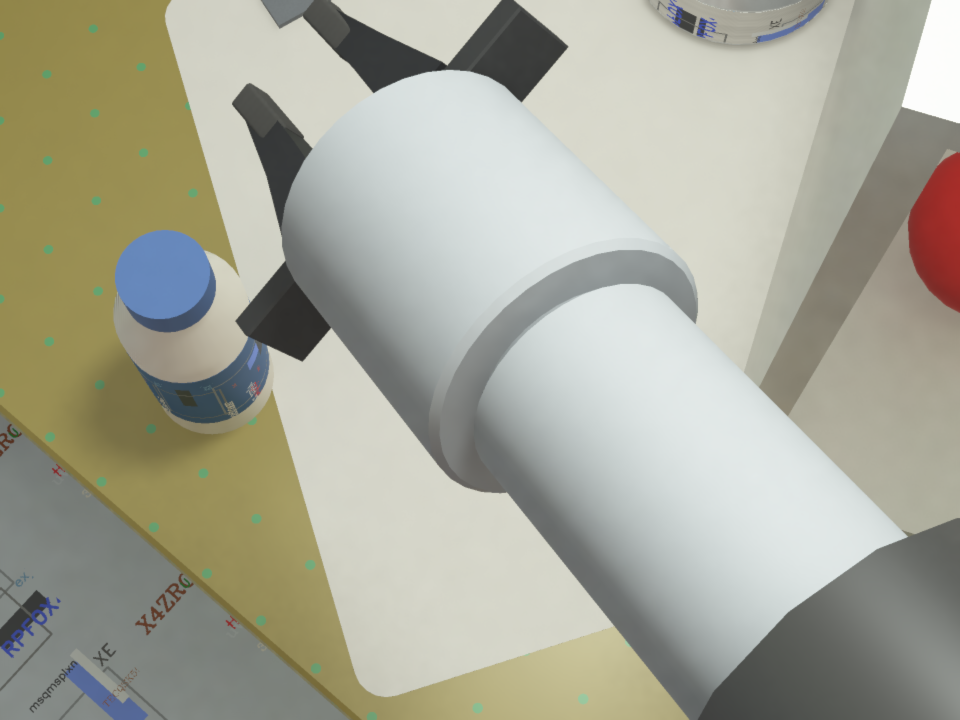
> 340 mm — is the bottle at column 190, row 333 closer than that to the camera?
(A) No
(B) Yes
A
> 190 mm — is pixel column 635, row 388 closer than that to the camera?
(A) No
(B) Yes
A
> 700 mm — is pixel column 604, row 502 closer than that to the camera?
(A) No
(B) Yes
B
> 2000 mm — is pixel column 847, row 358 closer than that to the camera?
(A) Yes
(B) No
A
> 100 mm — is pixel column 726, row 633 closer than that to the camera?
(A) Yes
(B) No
B
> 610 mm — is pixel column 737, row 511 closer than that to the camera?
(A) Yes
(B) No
A
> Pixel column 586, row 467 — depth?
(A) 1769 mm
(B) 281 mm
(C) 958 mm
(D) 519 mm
B
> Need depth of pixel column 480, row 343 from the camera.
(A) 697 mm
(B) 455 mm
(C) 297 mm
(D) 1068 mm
C
